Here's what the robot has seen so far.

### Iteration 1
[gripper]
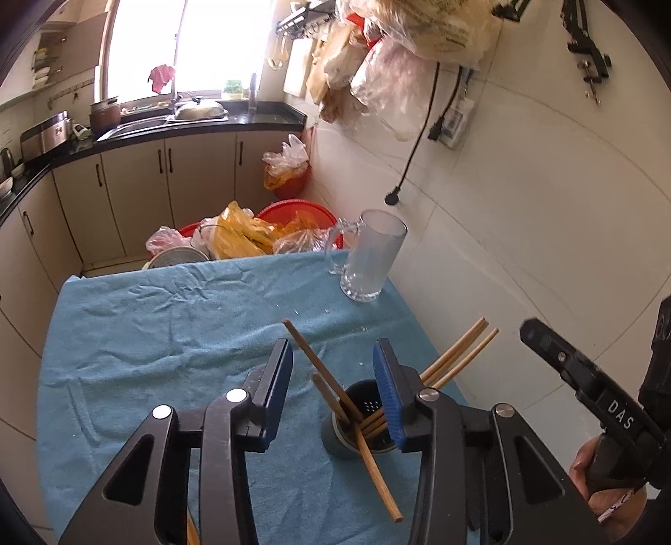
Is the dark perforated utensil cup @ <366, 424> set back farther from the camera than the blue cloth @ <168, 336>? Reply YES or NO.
NO

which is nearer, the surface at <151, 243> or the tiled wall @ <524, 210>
the tiled wall @ <524, 210>


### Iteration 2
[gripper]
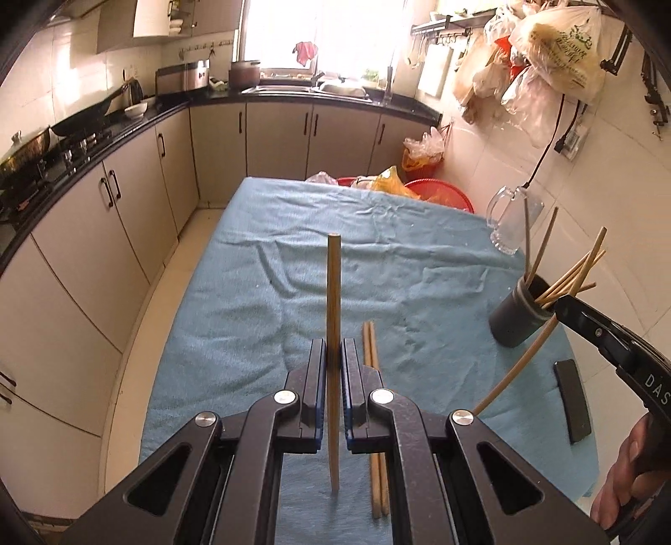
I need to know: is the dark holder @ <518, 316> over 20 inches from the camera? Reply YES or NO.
NO

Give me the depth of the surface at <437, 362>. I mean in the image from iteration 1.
9.0 inches

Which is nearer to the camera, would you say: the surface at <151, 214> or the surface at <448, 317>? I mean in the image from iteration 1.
the surface at <448, 317>

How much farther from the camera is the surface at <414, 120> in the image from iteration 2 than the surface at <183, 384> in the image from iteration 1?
35.6 inches

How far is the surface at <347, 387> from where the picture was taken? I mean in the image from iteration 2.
3.3 inches

